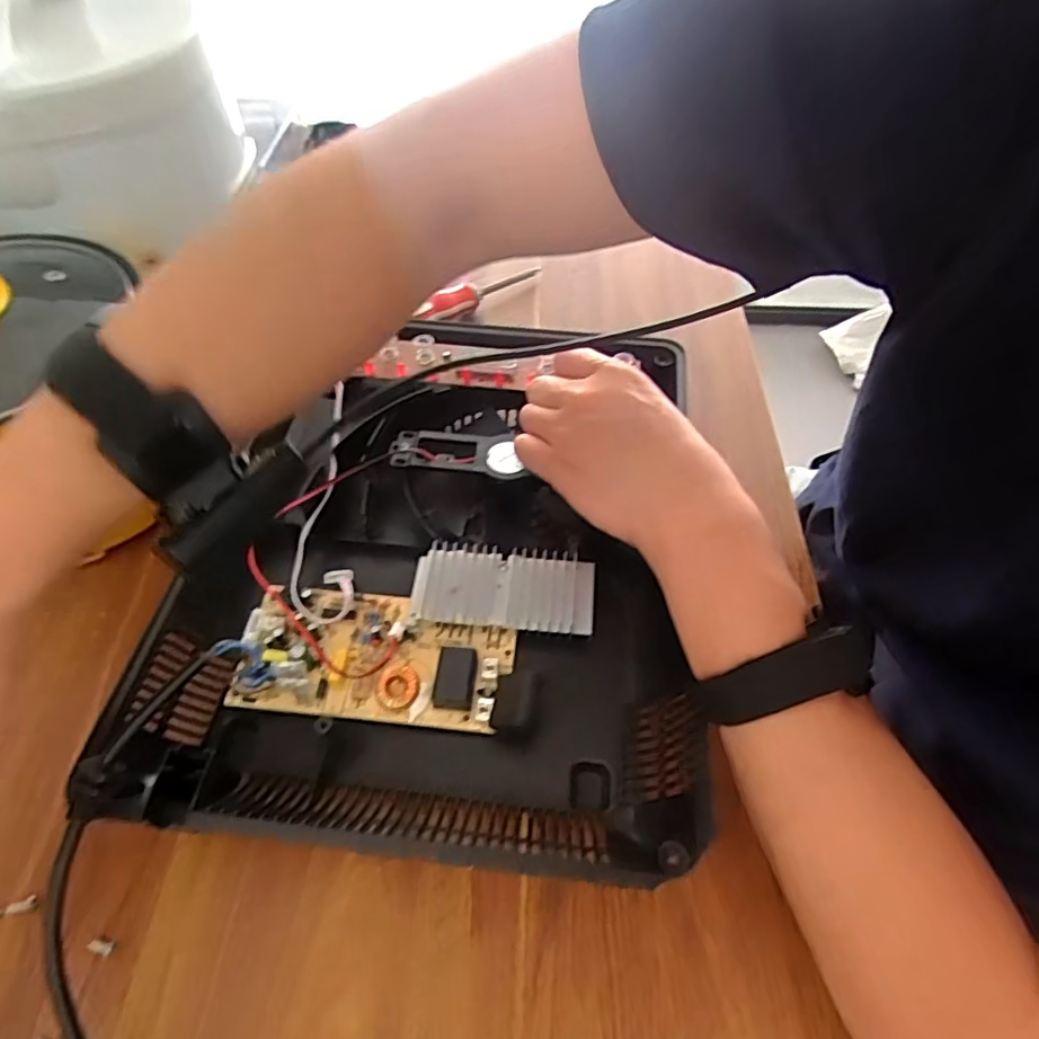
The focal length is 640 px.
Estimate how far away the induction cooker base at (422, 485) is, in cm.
37.9
